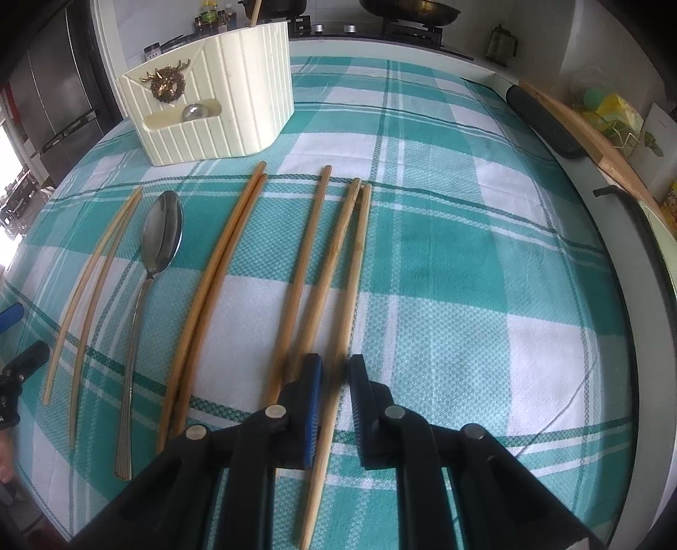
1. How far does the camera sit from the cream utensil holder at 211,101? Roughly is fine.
0.16 metres
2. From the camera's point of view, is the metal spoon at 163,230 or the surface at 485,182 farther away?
the surface at 485,182
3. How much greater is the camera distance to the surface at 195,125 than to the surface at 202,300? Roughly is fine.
0.04 metres
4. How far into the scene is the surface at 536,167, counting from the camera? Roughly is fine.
0.23 metres
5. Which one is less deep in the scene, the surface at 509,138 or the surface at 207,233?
the surface at 207,233
